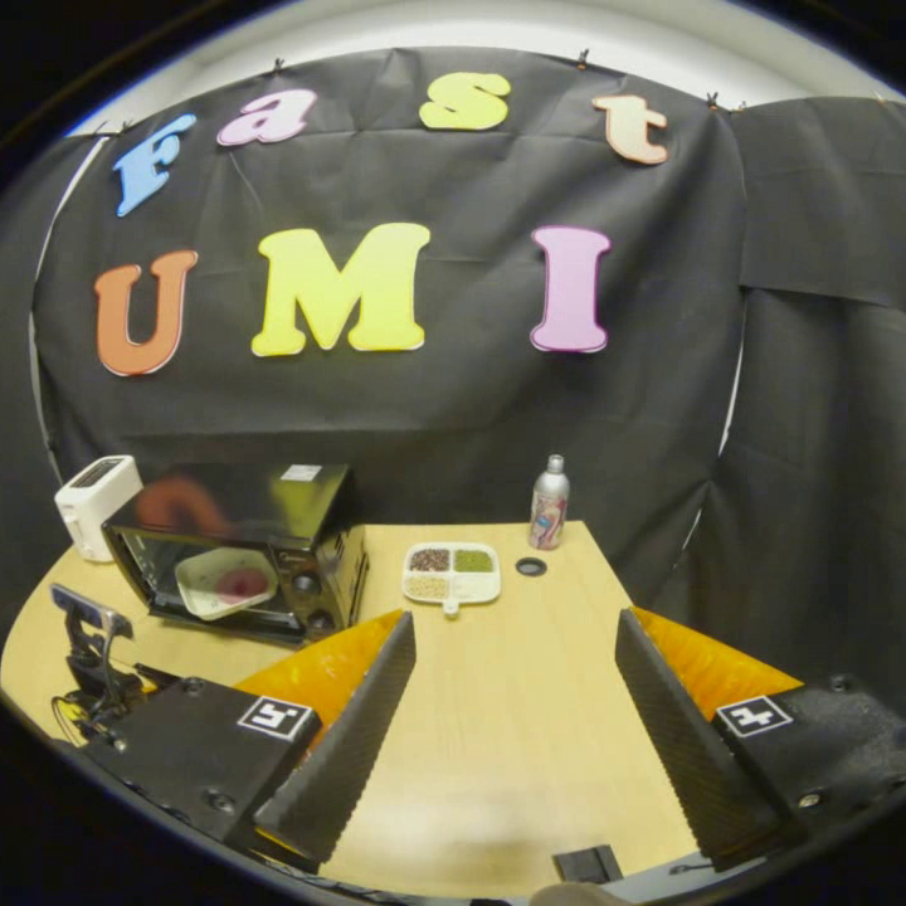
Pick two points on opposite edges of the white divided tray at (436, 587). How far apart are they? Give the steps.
Physical size ≈ 15.8 cm
Edge pixels: (402, 580), (500, 580)
Apparent size = 500 - 402 = 98 px
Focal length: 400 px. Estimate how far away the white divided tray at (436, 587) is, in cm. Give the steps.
Distance = focal length · physical size / apparent size = 400 · 15.8 / 98 = 64.5 cm
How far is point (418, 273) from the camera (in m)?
0.699
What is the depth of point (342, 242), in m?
0.636
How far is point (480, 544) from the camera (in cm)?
71.4
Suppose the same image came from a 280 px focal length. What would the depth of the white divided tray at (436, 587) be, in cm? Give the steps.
Distance = focal length · physical size / apparent size = 280 · 15.8 / 98 = 45.1 cm
